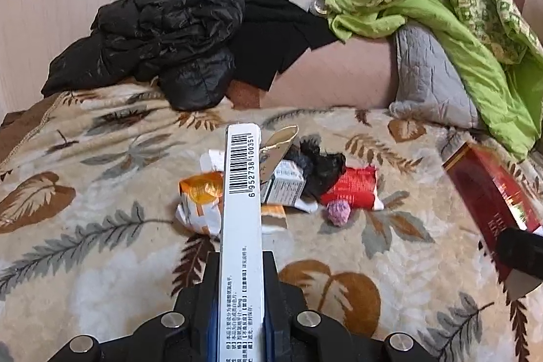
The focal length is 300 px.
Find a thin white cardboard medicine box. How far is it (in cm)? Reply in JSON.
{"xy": [241, 230], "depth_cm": 10.2}
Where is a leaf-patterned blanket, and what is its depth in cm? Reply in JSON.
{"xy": [87, 249], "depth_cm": 28.8}
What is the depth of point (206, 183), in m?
0.306
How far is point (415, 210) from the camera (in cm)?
37.0
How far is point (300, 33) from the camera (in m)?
0.697
